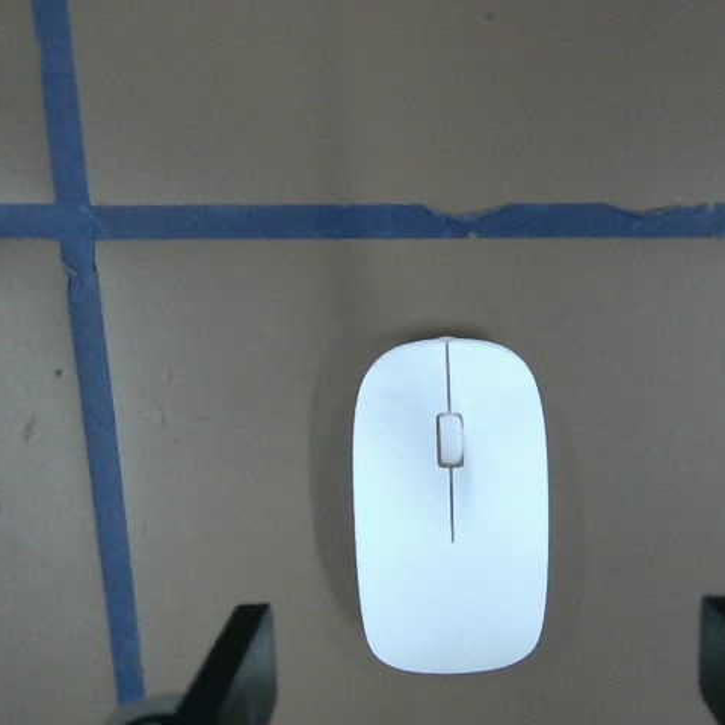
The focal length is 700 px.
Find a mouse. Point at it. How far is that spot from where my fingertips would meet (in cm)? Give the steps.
Where the fingertips would meet: at (483, 620), depth ≈ 16.0 cm
Mouse: at (449, 416), depth ≈ 20.1 cm
Forward = object depth - fingertip depth = 20.1 - 16.0 = 4.1 cm
Right of the fingertips ≈ -0.7 cm
Down from the fingertips ≈ -4.3 cm
Straight-line distance = √(forward² + right² + down²) = √(4.1² + (-0.7)² + (-4.3)²) = 6.0 cm
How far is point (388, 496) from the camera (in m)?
0.204
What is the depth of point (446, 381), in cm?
20.2
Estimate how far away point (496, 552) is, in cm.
21.0
